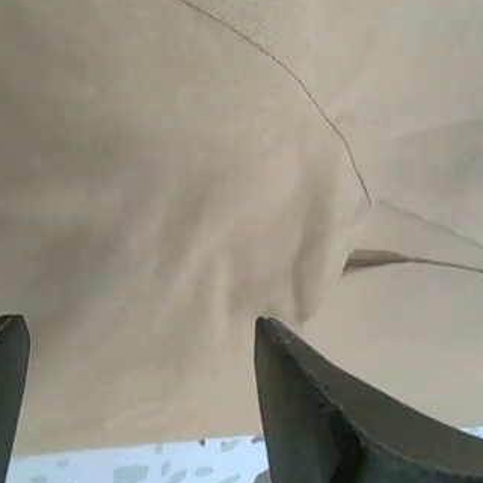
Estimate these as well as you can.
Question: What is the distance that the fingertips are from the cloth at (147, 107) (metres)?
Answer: 0.08 meters.

